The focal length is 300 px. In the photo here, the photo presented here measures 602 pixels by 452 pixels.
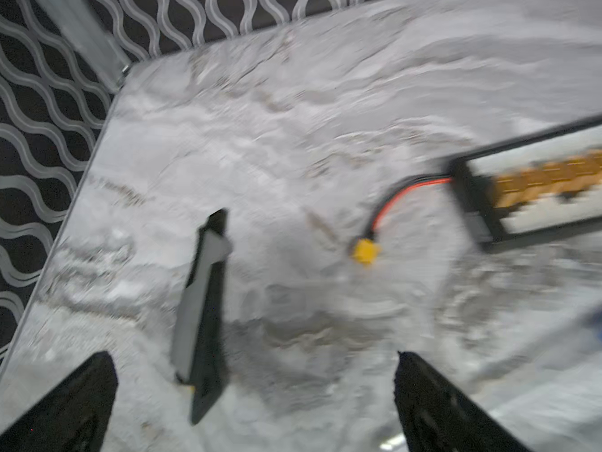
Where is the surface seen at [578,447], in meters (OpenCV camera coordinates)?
(0.138, 0.104, 0.185)

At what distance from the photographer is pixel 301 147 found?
0.30 m

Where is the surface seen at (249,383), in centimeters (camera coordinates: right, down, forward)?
(-3.8, 10.2, 21.7)

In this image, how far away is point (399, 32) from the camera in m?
0.35

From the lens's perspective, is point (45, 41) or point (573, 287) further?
point (45, 41)

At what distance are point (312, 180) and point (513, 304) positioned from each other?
16.2 centimetres

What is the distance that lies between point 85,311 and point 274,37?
1.248 ft

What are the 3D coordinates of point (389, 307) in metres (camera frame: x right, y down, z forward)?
(0.059, 0.052, 0.225)

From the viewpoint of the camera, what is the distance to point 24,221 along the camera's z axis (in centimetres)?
31.5

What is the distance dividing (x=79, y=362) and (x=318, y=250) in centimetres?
22.3

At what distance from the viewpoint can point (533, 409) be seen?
0.634 ft

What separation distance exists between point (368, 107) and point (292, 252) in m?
0.16

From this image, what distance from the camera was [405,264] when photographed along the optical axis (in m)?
0.24

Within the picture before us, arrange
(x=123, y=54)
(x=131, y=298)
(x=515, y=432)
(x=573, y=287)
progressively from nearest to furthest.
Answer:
(x=515, y=432) → (x=573, y=287) → (x=131, y=298) → (x=123, y=54)

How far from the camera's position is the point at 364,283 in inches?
9.23

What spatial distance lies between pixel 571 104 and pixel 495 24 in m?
0.12

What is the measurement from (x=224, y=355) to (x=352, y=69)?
11.78 inches

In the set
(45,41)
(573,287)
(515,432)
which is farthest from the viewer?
(45,41)

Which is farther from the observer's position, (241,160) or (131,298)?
(241,160)

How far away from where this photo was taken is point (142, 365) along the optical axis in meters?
0.23

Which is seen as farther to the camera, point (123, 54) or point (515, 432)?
point (123, 54)

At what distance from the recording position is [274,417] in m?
0.21

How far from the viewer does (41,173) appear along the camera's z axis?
0.34m
